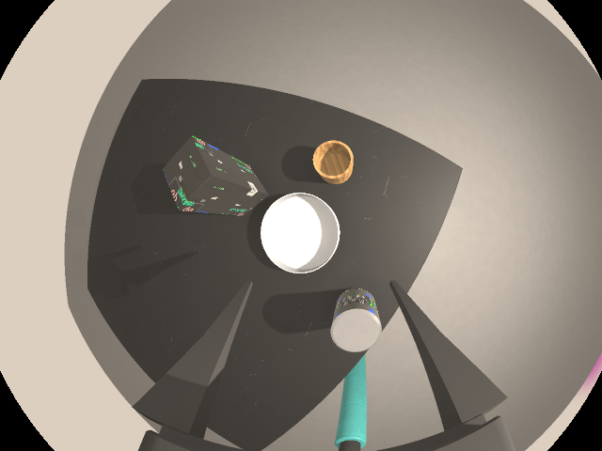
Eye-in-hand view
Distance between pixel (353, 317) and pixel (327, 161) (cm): 27.3
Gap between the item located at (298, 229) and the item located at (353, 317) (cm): 6.5
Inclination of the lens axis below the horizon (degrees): 76
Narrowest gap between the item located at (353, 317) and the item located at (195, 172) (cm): 23.7
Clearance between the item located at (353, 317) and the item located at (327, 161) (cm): 19.3
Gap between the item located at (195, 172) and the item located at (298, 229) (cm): 2.9
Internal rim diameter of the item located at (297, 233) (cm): 13.9
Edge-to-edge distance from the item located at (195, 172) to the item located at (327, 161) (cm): 10.8
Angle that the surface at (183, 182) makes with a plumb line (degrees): 90
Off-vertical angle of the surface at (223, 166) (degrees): 0
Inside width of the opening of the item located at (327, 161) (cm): 5.8
